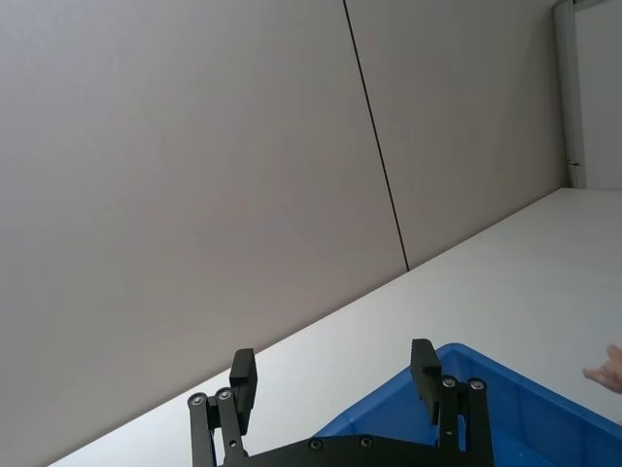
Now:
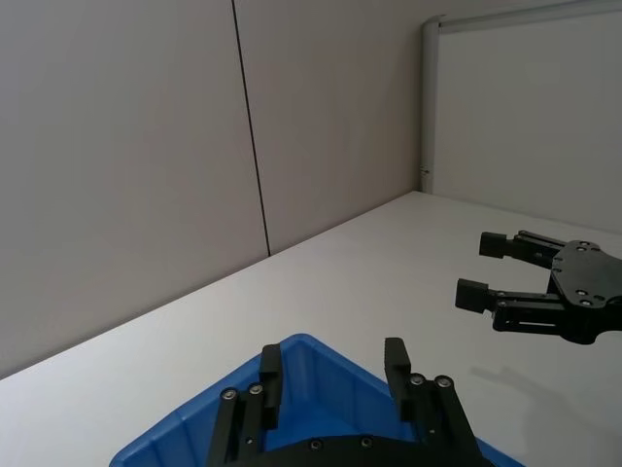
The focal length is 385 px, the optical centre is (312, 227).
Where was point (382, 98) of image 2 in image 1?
[512, 95]
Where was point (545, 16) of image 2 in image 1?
out of view
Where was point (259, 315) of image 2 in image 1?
[406, 328]
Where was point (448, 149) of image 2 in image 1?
[602, 135]
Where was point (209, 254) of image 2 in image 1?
[351, 272]
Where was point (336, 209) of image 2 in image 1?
[474, 217]
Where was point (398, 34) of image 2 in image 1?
[523, 24]
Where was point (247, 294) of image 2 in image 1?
[391, 308]
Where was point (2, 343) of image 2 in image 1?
[196, 354]
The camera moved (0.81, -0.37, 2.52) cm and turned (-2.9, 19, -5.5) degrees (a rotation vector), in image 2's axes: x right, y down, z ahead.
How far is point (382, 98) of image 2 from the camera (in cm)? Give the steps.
In image 1: (512, 95)
Lens distortion: small
Without the rotation = (512, 95) rotated by (2.9, -19, 5.5) degrees = (382, 101)
Disparity in y = 101 − 98 = 3 px, too small to triangulate
Depth ≈ 74.0 cm
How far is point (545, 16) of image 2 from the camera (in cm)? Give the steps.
In image 1: out of view, so can't triangulate
Depth ≈ 59.4 cm
